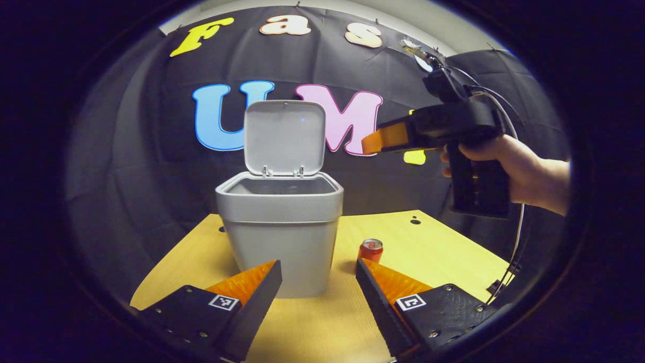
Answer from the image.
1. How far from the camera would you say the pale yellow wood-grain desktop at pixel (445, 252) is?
About 0.463 metres
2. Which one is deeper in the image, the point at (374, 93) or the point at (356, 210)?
The point at (356, 210)
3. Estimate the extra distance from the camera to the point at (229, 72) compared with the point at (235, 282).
About 0.376 metres
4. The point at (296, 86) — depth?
About 0.552 metres
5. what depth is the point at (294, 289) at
About 0.297 metres
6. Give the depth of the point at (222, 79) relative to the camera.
About 0.470 metres
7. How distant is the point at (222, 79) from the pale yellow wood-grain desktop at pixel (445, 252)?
About 1.158 metres
